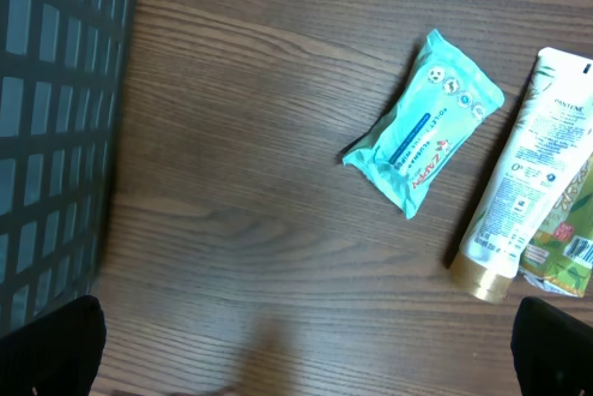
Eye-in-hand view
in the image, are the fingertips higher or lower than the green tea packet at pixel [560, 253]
The fingertips are lower in the image.

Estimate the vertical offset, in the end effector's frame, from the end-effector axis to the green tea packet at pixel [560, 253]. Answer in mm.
The up/down move of the end effector in its own frame that lines it up with the green tea packet at pixel [560, 253] is 112 millimeters down.

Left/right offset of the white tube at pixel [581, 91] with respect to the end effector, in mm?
Lining my fingers up with the white tube at pixel [581, 91] takes a sideways move of 224 millimeters to the right.

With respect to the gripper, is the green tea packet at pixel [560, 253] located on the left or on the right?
The lateral correction needed for the green tea packet at pixel [560, 253] is to the right.

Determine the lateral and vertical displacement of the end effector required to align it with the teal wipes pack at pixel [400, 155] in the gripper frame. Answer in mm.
The alignment correction needed for the teal wipes pack at pixel [400, 155] in gripper coordinates is 78 millimeters to the right and 46 millimeters down.

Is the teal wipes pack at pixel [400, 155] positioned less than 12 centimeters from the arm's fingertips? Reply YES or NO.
NO

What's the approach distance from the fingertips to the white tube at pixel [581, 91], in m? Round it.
The approach depth from the fingertips to the white tube at pixel [581, 91] is about 0.24 meters.

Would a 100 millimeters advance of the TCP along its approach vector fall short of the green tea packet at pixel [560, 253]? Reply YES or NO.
YES

